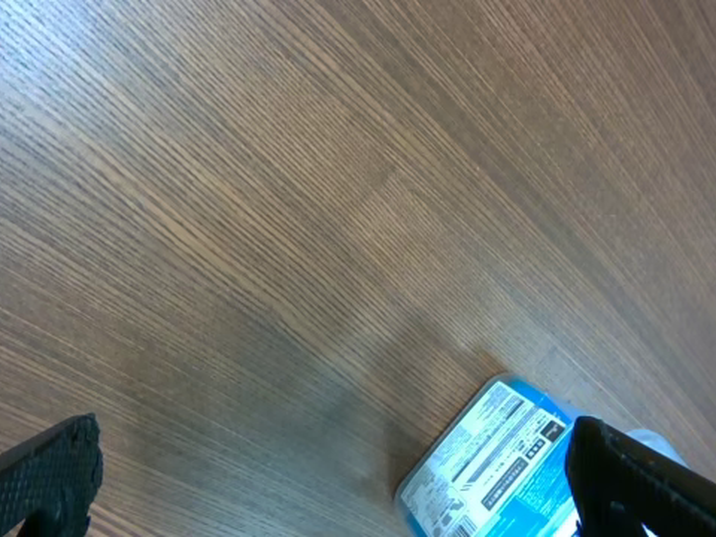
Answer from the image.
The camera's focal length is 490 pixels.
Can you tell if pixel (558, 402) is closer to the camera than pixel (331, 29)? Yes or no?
no
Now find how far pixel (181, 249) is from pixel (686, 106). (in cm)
about 32 centimeters
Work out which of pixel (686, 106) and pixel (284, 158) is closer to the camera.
pixel (284, 158)
